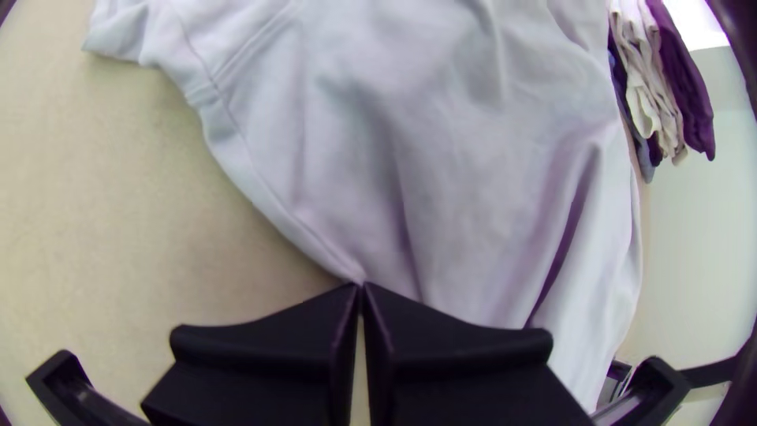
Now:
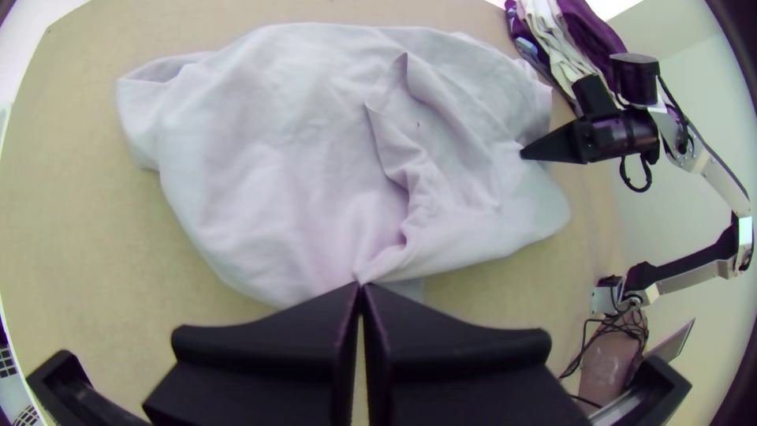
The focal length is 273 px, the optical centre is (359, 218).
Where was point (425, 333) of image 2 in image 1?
on the gripper
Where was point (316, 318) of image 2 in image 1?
on the gripper
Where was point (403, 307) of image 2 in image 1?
on the gripper
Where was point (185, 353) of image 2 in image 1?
on the gripper
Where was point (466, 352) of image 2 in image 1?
on the gripper
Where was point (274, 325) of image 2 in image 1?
on the gripper
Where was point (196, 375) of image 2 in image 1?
on the gripper
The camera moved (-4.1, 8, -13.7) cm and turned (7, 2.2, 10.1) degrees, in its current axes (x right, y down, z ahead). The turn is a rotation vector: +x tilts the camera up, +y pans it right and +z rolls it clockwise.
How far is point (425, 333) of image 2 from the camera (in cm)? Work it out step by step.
In image 1: it moves with the camera, so can't triangulate
Depth by eye ≈ 5.1 cm
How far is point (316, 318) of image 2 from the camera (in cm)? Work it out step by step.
In image 1: it moves with the camera, so can't triangulate
Depth by eye ≈ 6.2 cm
